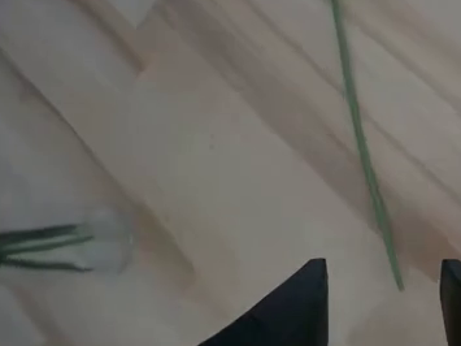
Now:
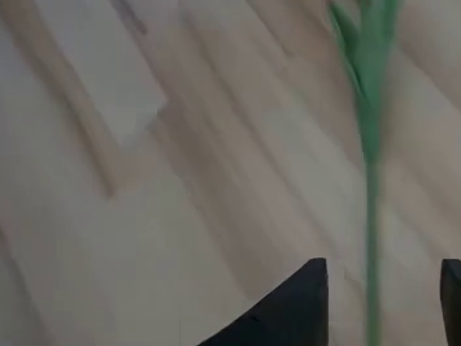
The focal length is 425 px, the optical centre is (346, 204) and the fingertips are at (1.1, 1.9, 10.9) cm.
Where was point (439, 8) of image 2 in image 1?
out of view
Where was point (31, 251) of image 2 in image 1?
[92, 129]
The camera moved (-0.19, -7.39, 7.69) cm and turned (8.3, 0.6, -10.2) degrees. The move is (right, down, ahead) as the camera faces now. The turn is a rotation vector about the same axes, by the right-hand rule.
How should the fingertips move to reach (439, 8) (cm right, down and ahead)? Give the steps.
Match in image 1: out of view, so can't triangulate
Estimated depth ≈ 22.0 cm
Right of the camera = (x - centre x) * depth / focal length = (439 - 346) * 22.0 / 425 = 4.8 cm
Down from the camera = (y - centre y) * depth / focal length = (8 - 204) * 22.0 / 425 = -10.1 cm
Offset = (right, down, depth) - fingertips = (4.8, -10.1, 22.0) - (1.1, 1.9, 10.9) = (3.7, -12.0, 11.1) cm
Between the fingers? no
